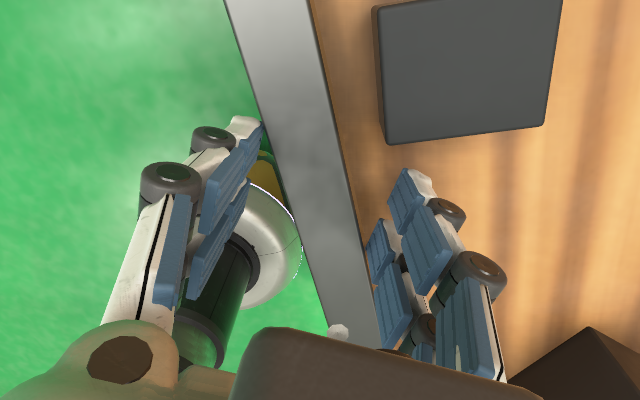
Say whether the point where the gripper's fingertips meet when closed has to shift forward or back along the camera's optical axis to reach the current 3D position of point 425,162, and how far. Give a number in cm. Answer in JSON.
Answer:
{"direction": "forward", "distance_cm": 2.6}

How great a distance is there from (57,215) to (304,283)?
892mm

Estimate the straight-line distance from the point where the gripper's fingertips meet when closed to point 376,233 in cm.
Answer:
3.5

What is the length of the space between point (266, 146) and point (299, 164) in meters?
0.92

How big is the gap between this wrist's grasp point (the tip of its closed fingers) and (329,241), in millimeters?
27

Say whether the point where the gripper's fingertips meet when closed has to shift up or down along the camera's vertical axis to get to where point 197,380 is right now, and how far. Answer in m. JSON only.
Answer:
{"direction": "down", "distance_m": 0.022}

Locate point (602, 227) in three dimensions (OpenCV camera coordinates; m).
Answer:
(0.151, 0.015, 0.188)

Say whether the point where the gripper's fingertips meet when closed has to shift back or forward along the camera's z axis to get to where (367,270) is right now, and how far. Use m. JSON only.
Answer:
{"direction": "forward", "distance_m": 0.030}

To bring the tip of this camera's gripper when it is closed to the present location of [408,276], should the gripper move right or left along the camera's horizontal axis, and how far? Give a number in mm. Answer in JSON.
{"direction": "right", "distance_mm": 35}

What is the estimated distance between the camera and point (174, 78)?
0.97m

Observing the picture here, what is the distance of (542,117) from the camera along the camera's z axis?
132 millimetres

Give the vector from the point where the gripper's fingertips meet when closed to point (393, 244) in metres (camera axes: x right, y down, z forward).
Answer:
(0.033, 0.015, 0.003)

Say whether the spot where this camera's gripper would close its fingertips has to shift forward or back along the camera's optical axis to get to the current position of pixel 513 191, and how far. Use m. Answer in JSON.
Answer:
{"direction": "forward", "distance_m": 0.031}

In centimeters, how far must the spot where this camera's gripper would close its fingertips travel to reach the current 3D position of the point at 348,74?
6.2

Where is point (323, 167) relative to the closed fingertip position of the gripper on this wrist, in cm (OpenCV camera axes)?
(0.2, -1.8, 0.2)

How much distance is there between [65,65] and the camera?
37.99 inches

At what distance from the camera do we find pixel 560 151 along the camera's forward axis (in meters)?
0.17

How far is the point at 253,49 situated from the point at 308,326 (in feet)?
4.64

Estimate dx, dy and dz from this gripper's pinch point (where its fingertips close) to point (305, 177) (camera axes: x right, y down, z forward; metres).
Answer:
(-0.005, -0.014, 0.005)

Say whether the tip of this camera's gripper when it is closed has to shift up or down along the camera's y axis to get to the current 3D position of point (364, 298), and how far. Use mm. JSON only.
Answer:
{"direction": "down", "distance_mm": 49}
